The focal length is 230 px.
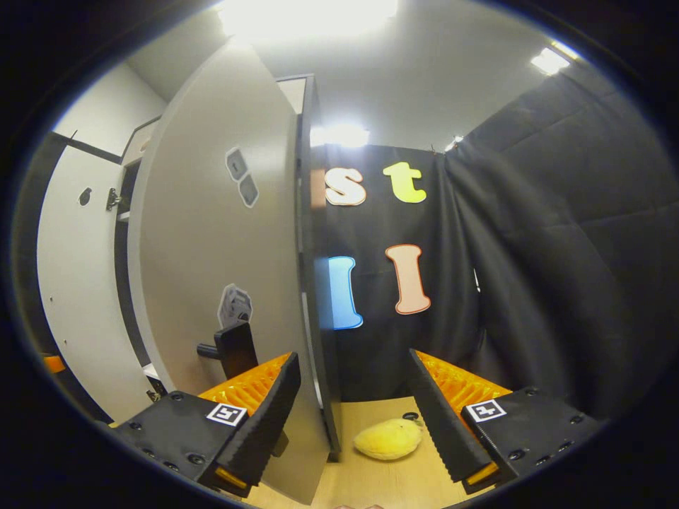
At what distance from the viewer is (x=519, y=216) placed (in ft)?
1.97

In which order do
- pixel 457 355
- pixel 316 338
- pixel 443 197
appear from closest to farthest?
1. pixel 316 338
2. pixel 457 355
3. pixel 443 197

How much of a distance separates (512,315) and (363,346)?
22.75 inches

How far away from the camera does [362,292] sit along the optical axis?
31.44 inches

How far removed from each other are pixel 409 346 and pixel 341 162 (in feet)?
3.22

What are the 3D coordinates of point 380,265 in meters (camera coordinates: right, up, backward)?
(0.158, -0.047, -0.845)

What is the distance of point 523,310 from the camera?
1.848 feet

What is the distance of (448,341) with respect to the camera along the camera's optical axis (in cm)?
80.0

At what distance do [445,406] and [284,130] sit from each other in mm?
385

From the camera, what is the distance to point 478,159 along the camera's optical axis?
31.52 inches

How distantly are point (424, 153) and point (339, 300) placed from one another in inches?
42.45

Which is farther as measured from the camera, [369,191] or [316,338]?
[369,191]

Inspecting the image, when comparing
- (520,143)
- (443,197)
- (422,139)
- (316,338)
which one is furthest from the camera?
(422,139)

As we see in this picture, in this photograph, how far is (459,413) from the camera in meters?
0.06

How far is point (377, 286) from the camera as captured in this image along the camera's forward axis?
0.82 m

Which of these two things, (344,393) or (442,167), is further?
(442,167)

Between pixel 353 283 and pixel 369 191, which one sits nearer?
pixel 353 283

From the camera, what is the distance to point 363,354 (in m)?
0.75

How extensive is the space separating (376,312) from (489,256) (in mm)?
529

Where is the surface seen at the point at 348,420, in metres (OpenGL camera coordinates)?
(0.021, -0.654, -0.574)

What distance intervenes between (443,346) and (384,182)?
0.88m

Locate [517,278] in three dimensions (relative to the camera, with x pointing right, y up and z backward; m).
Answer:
(0.644, -0.094, -0.623)

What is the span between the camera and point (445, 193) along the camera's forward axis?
3.369 ft
